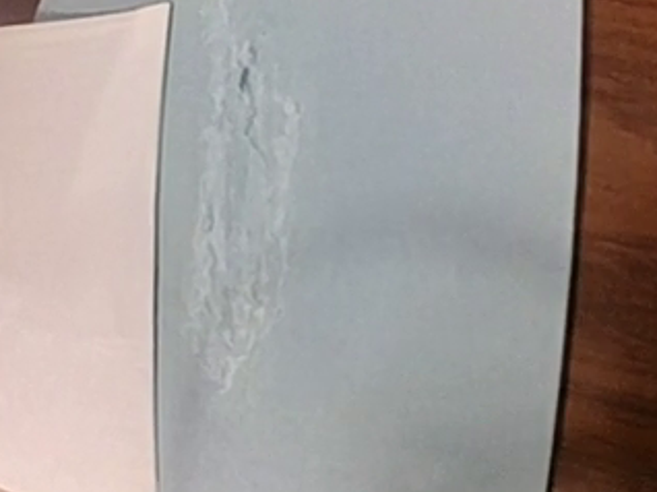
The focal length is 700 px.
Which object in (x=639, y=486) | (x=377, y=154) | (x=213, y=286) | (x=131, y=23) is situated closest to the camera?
(x=639, y=486)

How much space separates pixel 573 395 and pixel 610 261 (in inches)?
0.78

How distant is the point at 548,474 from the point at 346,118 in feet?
0.222

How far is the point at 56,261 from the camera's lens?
0.571ft

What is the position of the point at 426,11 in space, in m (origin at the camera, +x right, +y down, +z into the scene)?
(0.016, -0.039, 0.111)

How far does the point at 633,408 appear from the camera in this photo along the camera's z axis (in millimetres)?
87

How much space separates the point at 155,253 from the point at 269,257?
0.119 ft

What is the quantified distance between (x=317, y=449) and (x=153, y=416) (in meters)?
0.050

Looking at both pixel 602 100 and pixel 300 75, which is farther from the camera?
pixel 300 75

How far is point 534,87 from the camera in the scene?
98 millimetres

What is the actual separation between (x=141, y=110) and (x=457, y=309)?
0.094 m

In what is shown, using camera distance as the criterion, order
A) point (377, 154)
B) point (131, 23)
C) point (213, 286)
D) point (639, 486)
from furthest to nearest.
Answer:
point (131, 23) > point (213, 286) > point (377, 154) > point (639, 486)

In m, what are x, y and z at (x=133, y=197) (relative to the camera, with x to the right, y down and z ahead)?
(-0.046, -0.011, 0.161)

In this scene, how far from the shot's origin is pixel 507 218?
3.97 inches

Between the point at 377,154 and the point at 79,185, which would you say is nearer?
the point at 377,154

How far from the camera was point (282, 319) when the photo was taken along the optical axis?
129 mm

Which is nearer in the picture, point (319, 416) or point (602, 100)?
point (602, 100)

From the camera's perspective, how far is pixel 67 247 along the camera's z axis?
173mm

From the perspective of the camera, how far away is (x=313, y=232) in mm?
125

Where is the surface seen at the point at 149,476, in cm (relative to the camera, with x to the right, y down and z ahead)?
(-4.2, 5.4, 15.6)

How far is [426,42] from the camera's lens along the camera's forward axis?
11.1 cm

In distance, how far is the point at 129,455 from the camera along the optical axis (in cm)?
16.1

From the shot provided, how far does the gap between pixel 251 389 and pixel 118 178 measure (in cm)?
6.4
